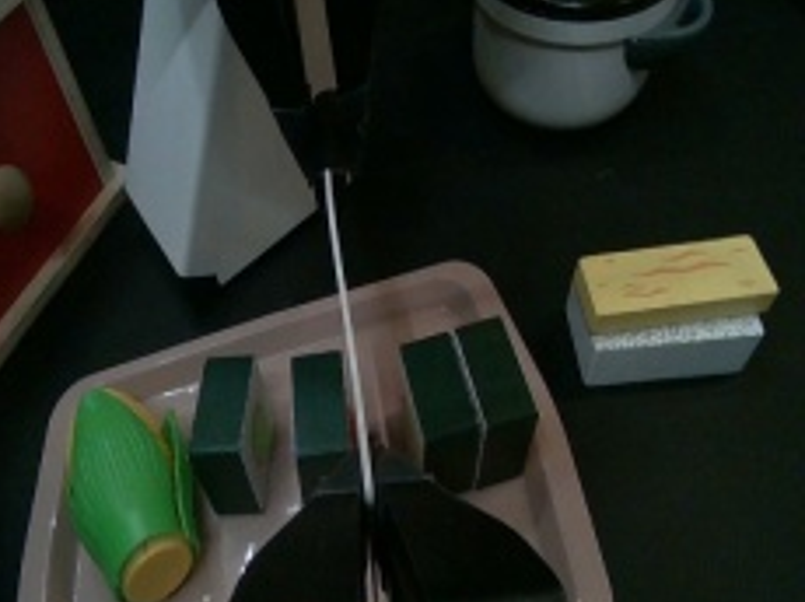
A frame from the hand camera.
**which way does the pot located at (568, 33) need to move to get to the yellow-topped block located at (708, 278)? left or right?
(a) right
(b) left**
a

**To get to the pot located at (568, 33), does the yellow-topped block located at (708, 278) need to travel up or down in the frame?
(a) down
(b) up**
b

